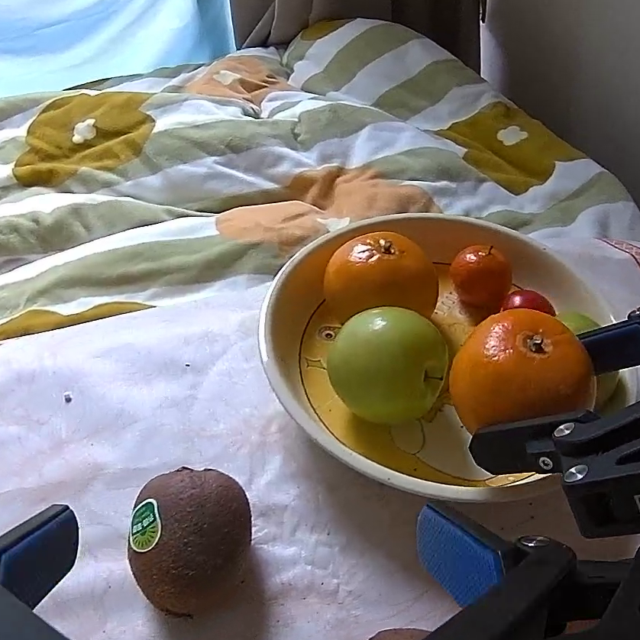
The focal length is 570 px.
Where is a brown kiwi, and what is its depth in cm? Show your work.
Position in the image: (189, 551)
Opposite edges: (127, 537), (249, 547)
Span in the image = √((249 - 127)² + (547 - 537)²) = 122 px
Physical span ≈ 4.8 cm
Depth = focal length × physical span / span in the image = 570 × 4.8 / 122 = 22.4 cm
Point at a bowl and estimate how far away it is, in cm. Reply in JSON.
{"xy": [285, 341], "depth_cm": 29.1}
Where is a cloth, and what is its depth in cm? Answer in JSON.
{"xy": [134, 402], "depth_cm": 30.2}
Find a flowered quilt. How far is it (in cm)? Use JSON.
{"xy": [73, 211], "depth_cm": 73.8}
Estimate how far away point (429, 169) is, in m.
0.702
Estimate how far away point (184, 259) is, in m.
0.638
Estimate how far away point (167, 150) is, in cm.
76.6
